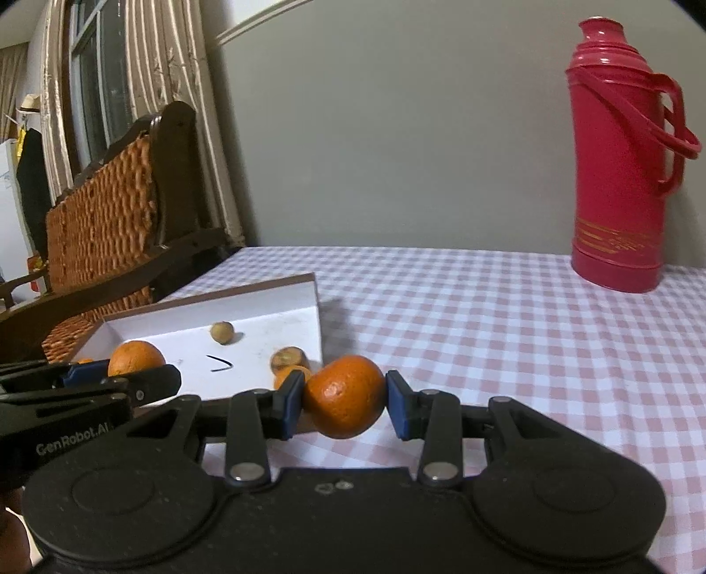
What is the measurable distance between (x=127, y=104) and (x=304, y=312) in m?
1.541

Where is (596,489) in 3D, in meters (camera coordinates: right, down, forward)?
(0.048, 0.036, 0.041)

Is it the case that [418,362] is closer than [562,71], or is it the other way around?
[418,362]

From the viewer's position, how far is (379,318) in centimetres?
37.5

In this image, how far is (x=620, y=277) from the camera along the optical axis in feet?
1.028

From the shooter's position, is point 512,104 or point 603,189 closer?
point 603,189

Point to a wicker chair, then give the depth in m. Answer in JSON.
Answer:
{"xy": [101, 230], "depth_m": 0.803}

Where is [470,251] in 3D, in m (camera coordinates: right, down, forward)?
(0.207, -0.080, 0.514)

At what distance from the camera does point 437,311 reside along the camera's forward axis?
1.198 ft

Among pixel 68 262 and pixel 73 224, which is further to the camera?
pixel 68 262

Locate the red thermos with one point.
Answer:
(622, 177)

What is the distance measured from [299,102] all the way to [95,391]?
2.115ft

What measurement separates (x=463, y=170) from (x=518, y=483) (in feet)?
1.778

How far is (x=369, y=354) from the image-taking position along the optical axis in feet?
1.030

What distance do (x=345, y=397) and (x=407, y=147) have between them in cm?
51.9

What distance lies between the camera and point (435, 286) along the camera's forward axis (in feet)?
1.383

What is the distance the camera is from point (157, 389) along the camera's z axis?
156mm

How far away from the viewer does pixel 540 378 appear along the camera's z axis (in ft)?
0.774

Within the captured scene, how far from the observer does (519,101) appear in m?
0.397
